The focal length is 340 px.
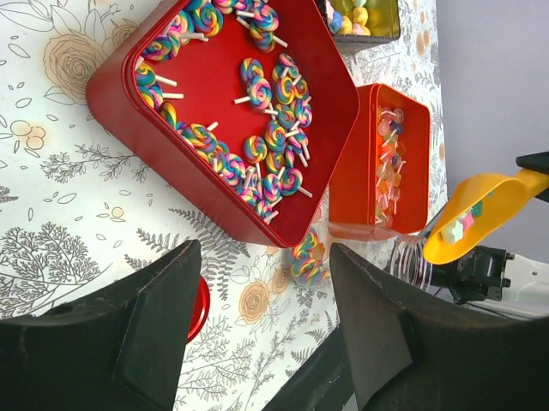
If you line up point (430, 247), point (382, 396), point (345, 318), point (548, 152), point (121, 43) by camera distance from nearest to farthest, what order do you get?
point (382, 396)
point (345, 318)
point (121, 43)
point (430, 247)
point (548, 152)

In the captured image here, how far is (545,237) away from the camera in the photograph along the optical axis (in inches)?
28.83

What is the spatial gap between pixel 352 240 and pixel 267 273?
91 millimetres

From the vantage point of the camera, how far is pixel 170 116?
218mm

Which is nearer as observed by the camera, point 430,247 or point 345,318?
point 345,318

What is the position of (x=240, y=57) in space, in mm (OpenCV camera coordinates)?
(-24, -133, 296)

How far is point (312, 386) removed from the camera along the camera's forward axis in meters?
0.407

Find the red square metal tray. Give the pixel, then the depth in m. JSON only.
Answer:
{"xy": [158, 144], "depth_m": 0.205}

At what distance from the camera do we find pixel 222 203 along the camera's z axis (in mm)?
241

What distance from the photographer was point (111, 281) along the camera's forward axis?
22.5 cm

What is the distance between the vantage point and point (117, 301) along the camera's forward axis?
0.263ft

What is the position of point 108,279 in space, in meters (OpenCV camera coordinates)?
(-0.107, 0.048, 0.224)

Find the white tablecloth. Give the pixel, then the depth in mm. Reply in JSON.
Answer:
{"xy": [61, 231], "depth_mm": 202}

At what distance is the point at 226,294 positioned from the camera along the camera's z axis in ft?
0.984

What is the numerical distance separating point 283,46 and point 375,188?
17.9 centimetres

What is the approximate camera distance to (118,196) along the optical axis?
226 mm

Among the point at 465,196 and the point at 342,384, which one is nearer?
the point at 465,196

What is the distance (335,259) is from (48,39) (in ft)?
0.666

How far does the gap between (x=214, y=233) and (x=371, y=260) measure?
0.467 feet
